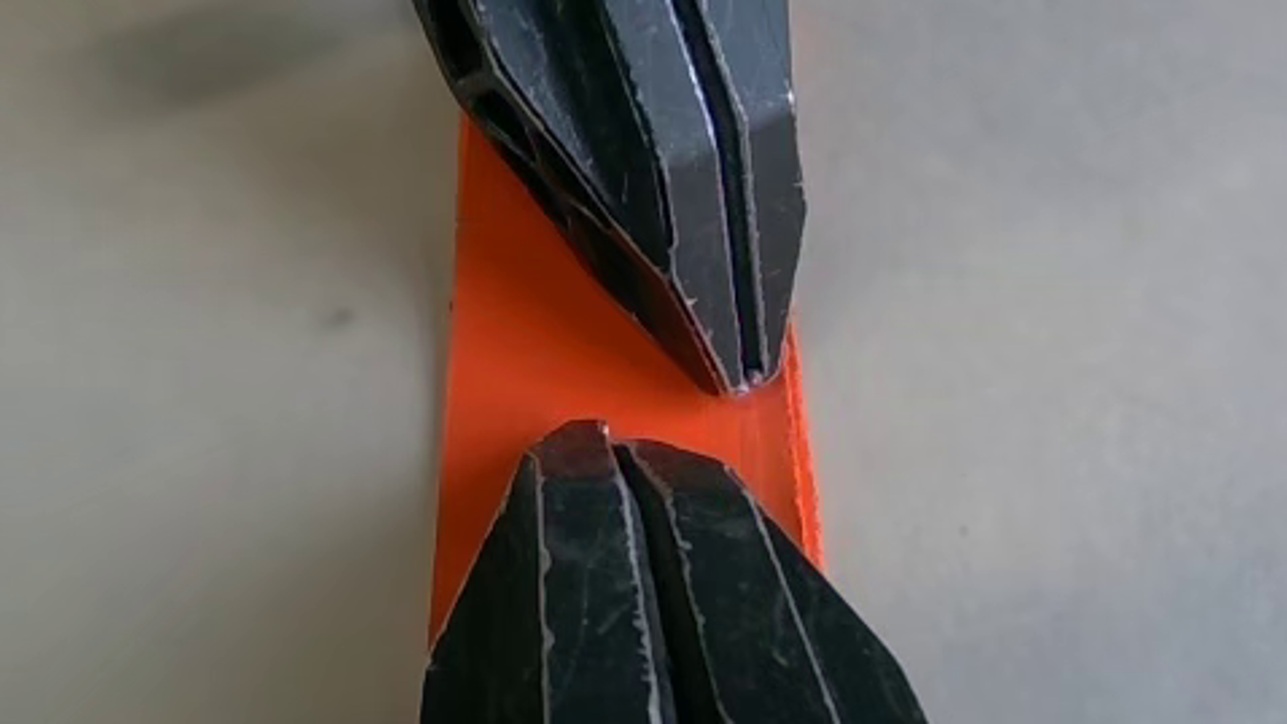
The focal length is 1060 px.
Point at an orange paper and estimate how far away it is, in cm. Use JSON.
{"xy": [547, 351], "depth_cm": 10.9}
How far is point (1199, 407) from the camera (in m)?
0.108
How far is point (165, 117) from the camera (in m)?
0.126
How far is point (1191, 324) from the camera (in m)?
0.112
